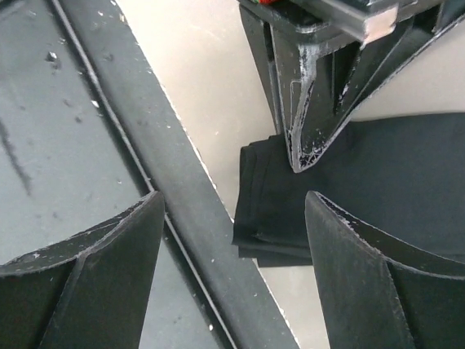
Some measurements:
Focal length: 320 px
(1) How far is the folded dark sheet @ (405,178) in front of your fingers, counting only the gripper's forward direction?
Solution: roughly 0.025 m
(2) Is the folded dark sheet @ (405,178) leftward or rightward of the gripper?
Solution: right
